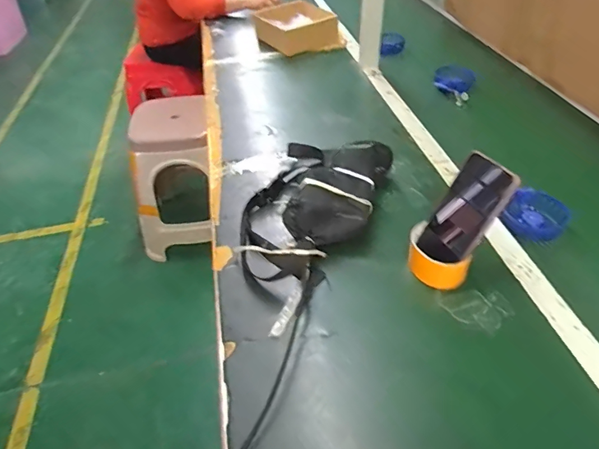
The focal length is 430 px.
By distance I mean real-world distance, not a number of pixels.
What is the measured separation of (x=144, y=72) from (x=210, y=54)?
635 mm

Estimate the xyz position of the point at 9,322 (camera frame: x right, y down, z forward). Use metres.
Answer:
(-0.935, 0.315, 1.389)

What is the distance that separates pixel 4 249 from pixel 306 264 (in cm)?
148.4

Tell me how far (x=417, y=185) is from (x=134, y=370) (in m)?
1.031

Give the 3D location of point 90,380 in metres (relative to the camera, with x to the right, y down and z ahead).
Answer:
(-0.603, 0.451, 1.239)

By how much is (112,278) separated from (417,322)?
133.0cm

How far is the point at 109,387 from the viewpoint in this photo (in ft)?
4.079

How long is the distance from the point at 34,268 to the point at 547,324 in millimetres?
1611

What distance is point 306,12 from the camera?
1.257 m

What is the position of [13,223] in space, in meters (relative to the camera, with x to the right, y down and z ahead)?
(-1.205, -0.002, 1.816)

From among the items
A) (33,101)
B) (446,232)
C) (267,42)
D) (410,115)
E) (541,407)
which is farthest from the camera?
(33,101)

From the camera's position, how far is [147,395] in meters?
1.255

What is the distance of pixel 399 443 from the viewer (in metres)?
0.542

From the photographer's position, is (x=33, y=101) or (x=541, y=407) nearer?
(x=541, y=407)

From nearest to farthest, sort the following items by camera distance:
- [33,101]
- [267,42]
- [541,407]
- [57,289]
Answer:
[541,407], [267,42], [57,289], [33,101]

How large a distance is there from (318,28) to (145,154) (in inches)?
25.24

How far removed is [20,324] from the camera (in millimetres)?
1381

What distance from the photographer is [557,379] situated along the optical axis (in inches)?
20.21

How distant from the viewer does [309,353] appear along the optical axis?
0.530m

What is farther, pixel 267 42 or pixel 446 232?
pixel 267 42

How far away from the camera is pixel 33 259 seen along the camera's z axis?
1579mm

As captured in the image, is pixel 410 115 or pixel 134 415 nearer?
pixel 410 115

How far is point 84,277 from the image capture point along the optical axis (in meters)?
1.575
